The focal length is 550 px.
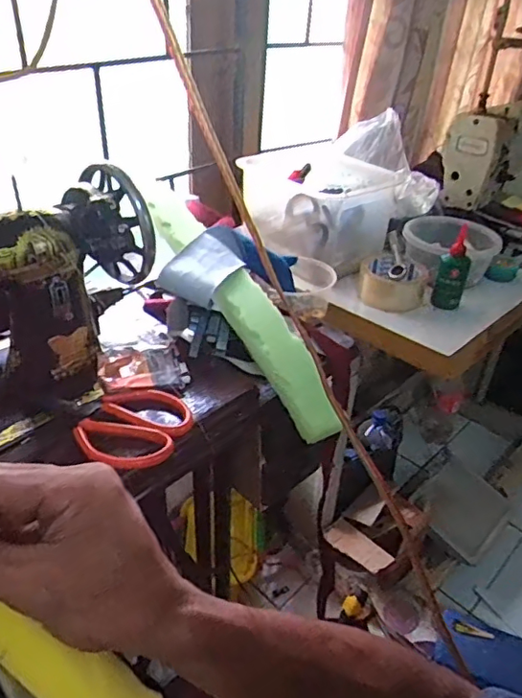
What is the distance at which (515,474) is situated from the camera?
1.63 metres

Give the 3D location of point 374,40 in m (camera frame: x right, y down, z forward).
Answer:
(0.218, -0.591, 1.059)

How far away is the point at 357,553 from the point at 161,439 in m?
0.77

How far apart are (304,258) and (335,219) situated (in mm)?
71

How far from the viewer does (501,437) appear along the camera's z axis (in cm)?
162.9

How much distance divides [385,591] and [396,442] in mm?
336

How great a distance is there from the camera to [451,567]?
3.973ft

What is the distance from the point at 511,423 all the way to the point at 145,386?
52.69 inches

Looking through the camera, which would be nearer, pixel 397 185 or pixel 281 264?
pixel 281 264

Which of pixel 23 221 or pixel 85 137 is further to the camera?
pixel 85 137

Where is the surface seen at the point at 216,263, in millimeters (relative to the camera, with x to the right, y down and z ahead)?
(-55, -106, 681)

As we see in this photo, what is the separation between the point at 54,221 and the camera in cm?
53.7

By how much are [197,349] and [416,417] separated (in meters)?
1.16

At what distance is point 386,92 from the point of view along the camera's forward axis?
113.7 cm

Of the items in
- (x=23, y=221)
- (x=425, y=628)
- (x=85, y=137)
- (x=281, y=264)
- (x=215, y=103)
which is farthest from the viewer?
(x=425, y=628)

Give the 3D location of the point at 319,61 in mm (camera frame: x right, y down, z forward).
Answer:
(117, -575, 1106)

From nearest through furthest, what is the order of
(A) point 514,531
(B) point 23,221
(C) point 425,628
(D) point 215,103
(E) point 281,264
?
(B) point 23,221 → (E) point 281,264 → (D) point 215,103 → (C) point 425,628 → (A) point 514,531

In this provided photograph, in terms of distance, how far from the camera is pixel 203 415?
574mm

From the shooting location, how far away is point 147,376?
1.979 feet

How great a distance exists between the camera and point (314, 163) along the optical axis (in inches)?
38.23

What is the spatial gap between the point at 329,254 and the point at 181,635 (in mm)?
629

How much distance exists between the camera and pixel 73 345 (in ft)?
1.96
